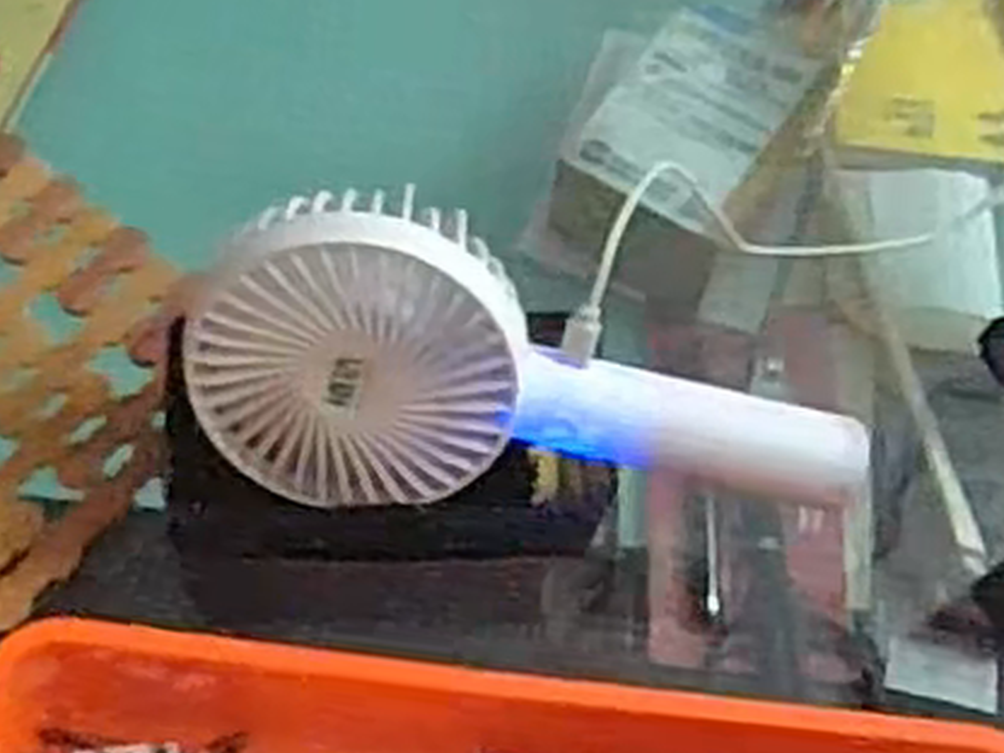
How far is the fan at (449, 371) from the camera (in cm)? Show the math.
Opposite edges: (200, 431), (862, 427)
True size ≈ 19.5 cm
Apparent size = √((862 - 200)² + (431 - 427)²) = 662 px
Focal length ≈ 1500 px
Distance from the camera = focal length · true size / apparent size = 1500 · 19.5 / 662 = 44.2 cm
